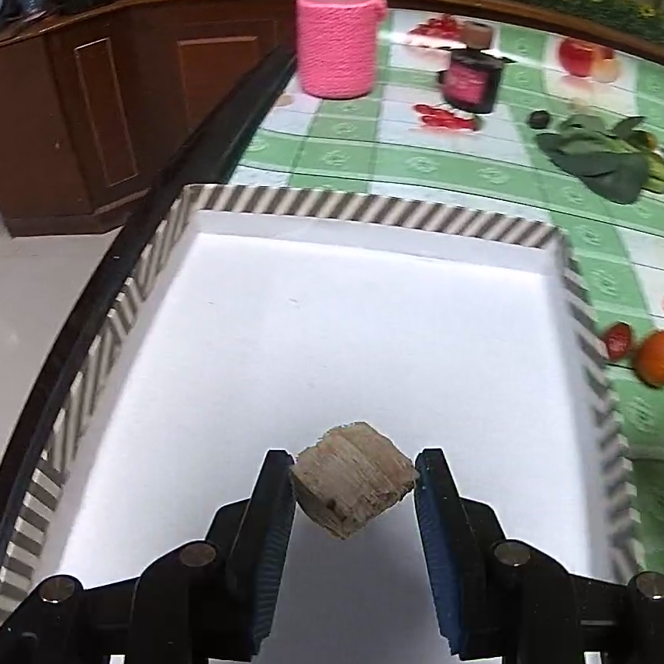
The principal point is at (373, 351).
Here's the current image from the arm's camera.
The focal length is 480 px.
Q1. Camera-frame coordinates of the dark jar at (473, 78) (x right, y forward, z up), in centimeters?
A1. (11.6, 40.1, 25.1)

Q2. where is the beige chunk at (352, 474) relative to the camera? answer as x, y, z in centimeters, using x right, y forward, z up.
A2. (0.0, 10.6, -3.0)

